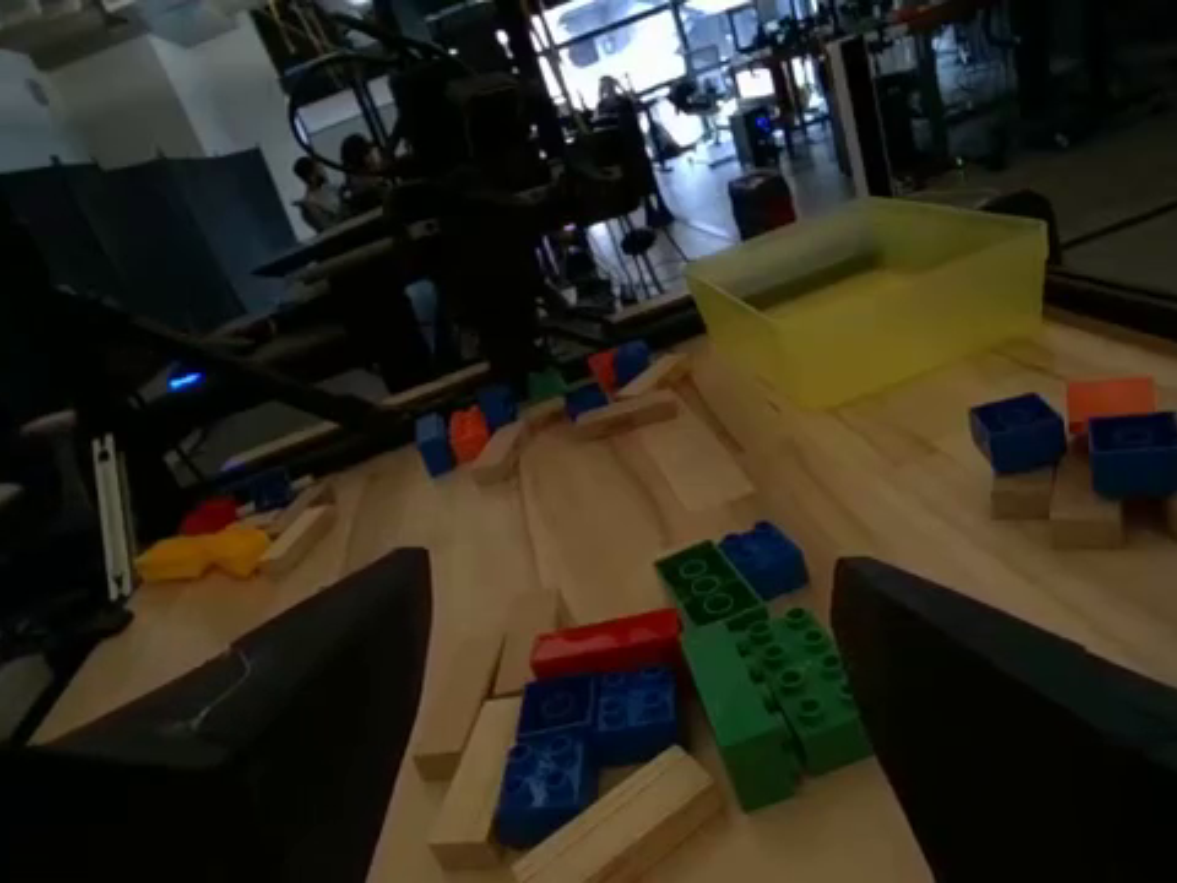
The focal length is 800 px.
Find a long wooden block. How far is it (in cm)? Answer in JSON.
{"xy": [648, 813], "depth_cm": 27.0}
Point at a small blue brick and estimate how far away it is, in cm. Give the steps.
Pixel: (1018, 428)
Opposite edges: (1010, 397), (1027, 469)
Size in pixels = √((1027 − 1010)² + (469 − 397)²) = 74 px
True size ≈ 3.6 cm
Distance from the camera = focal length × true size ÷ size in pixels = 800 × 3.6 ÷ 74 = 38.9 cm
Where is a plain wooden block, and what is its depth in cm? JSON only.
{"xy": [447, 714], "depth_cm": 35.3}
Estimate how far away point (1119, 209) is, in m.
3.04
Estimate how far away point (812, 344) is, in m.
0.50
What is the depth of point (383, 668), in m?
0.09
